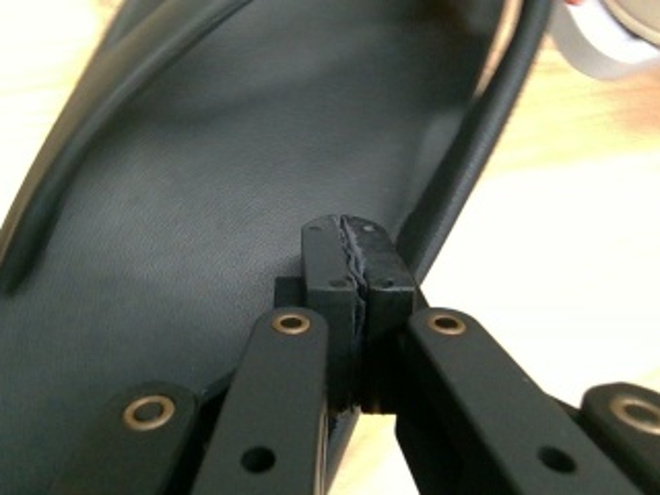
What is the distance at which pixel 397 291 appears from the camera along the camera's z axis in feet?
0.27

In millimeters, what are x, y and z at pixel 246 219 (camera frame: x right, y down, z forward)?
(-25, -8, 131)

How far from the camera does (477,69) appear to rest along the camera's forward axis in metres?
0.18

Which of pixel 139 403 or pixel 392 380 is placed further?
pixel 392 380

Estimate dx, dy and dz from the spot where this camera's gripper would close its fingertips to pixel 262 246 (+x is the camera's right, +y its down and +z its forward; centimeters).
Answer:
(-2.1, -0.2, 1.9)

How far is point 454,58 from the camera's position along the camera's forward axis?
180 millimetres

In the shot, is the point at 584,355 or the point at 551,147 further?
the point at 551,147

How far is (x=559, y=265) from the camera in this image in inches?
6.75

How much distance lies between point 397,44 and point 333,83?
0.109ft

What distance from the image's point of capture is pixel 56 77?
128 mm

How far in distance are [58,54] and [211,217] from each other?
0.232ft

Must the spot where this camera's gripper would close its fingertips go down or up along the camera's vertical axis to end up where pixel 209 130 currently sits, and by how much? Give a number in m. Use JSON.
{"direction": "up", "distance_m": 0.037}

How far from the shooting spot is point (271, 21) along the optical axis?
14.8 centimetres

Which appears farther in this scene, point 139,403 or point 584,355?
point 584,355

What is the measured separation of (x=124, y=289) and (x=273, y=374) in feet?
0.21

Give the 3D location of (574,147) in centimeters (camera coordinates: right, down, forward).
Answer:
(9.9, -4.1, 19.0)

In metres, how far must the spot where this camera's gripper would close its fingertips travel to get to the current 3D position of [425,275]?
0.05

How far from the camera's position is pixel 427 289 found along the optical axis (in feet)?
0.48

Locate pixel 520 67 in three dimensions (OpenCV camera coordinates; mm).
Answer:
(64, -61, 155)

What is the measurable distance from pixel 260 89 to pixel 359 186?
46 millimetres

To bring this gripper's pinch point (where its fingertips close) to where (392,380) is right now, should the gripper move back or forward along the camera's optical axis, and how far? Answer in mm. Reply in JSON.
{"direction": "back", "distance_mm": 25}

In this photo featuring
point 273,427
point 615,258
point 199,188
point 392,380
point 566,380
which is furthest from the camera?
point 615,258

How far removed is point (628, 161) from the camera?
197 mm

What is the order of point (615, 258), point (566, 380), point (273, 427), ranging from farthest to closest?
1. point (615, 258)
2. point (566, 380)
3. point (273, 427)

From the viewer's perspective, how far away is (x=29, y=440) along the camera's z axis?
9.1 cm

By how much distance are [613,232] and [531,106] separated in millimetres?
60
